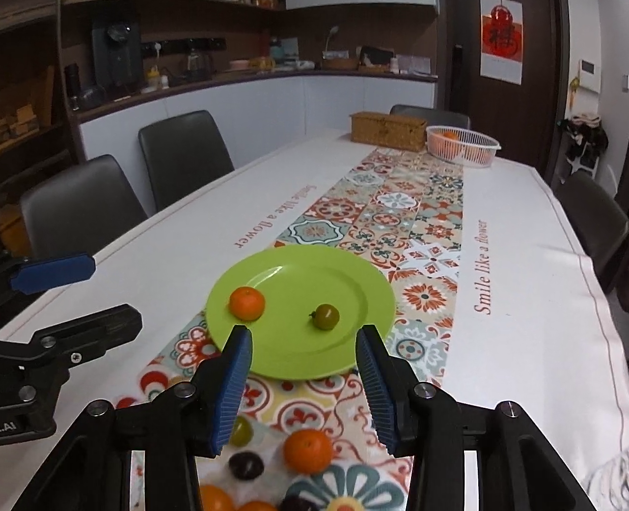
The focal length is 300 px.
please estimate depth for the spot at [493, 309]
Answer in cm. Maybe 34.6 centimeters.
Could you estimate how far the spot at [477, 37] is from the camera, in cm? 153.1 centimeters from the camera.
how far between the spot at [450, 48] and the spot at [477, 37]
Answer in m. ~0.251 meters
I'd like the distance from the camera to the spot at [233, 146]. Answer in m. Looks like 1.419 meters.
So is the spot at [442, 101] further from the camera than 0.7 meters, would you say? yes
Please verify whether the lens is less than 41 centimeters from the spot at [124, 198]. no
